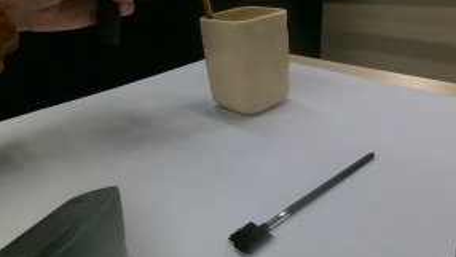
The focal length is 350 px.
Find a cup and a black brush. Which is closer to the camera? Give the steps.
Cup: pixel (246, 59), depth ≈ 38.0 cm
Black brush: pixel (305, 200), depth ≈ 27.5 cm
Compare the depths: 27.5 < 38.0
Closer: black brush
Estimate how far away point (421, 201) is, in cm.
26.2
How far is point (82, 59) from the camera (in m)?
0.834
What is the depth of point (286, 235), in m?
0.246
